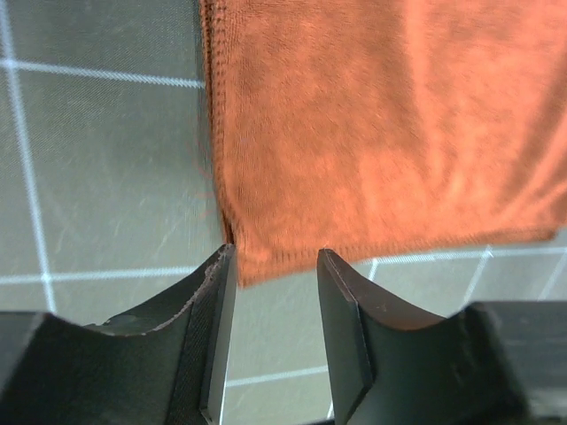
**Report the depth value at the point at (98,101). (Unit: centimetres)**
It's 15.9 cm away.

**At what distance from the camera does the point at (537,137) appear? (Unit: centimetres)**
Somewhere near 24.4 cm.

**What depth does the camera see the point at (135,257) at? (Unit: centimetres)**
Roughly 19.8 cm.

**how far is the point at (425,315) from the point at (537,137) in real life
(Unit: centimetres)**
Roughly 23.7 cm in a straight line.

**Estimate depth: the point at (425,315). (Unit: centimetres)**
Approximately 7.5 cm.

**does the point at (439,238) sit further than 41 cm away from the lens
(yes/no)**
No.

